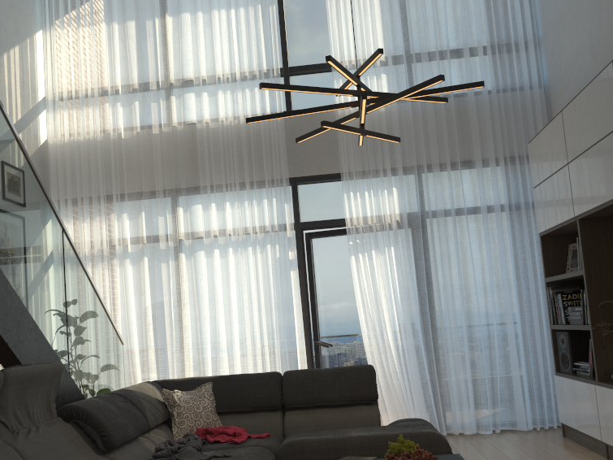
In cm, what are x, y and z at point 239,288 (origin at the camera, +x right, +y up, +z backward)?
(-62, -55, -664)

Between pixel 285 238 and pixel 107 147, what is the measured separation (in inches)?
77.3

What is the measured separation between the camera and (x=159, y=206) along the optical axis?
22.1ft

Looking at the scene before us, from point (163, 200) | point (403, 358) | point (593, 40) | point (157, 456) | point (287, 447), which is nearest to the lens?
point (157, 456)

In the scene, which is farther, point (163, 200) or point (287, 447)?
point (163, 200)

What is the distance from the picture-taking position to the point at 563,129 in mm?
5330

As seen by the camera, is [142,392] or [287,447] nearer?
[287,447]

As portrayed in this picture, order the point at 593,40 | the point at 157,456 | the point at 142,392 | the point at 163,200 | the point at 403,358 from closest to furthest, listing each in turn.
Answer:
the point at 157,456 < the point at 142,392 < the point at 593,40 < the point at 403,358 < the point at 163,200

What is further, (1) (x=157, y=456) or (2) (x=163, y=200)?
(2) (x=163, y=200)

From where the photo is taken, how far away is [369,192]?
21.8ft

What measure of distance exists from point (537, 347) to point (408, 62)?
2859 millimetres

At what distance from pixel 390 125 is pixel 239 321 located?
90.9 inches

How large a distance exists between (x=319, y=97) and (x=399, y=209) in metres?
1.41

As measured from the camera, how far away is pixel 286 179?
6.73m

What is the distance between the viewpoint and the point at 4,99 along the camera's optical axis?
619cm

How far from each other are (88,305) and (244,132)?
279 cm

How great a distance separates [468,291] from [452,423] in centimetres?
119

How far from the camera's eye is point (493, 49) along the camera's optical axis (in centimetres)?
686

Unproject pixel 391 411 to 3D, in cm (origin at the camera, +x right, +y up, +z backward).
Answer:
(72, -154, -610)

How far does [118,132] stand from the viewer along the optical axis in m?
6.98

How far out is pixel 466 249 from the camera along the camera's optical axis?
6556 millimetres

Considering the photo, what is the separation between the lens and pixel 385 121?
6708 mm

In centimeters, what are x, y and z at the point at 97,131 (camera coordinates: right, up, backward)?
(-201, 95, -686)
